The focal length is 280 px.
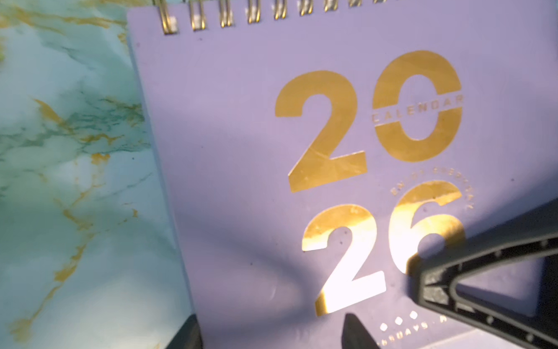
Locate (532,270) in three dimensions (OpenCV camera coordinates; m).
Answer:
(0.105, 0.038, 0.122)

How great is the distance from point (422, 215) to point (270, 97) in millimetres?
72

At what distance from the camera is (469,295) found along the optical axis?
0.117 metres

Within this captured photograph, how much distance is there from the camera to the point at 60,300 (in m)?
0.096

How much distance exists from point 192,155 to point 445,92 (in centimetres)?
9.0

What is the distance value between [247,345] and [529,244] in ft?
0.365

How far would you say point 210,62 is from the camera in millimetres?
82

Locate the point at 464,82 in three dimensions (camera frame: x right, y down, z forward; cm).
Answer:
(6.6, -3.1, 10.4)

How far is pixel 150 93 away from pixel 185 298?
0.090 m

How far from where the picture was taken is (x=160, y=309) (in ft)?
0.395

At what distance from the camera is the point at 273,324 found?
0.323 ft

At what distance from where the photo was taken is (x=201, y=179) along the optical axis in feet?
0.281

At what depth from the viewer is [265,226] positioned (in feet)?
0.306

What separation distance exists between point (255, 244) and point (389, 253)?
0.174ft

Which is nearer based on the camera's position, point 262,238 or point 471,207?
point 262,238

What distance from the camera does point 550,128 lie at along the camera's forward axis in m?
0.114

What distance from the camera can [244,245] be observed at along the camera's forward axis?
9.2 cm

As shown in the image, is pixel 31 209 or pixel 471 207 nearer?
pixel 31 209

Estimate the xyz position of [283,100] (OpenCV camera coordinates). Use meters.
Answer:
(0.001, -0.022, 0.090)

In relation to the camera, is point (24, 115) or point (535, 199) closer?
point (24, 115)

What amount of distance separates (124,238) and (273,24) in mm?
95
